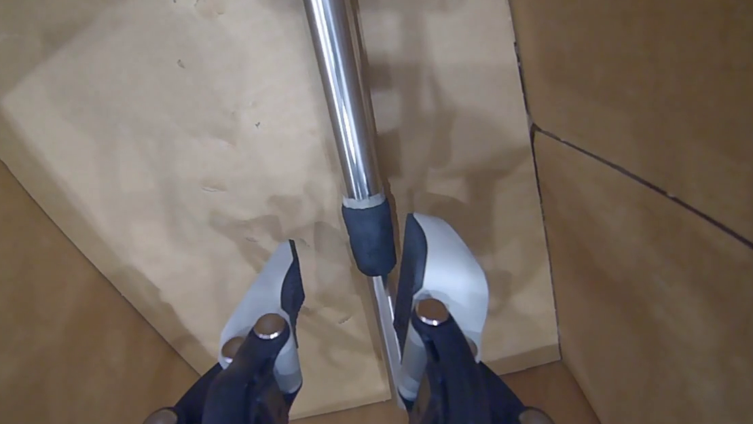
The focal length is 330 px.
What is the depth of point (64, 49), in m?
0.12
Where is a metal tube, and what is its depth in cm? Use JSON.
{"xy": [338, 66], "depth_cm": 10.9}
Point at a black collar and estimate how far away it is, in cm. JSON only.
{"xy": [368, 242], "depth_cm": 13.9}
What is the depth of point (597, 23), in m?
0.07
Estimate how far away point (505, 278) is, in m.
0.17
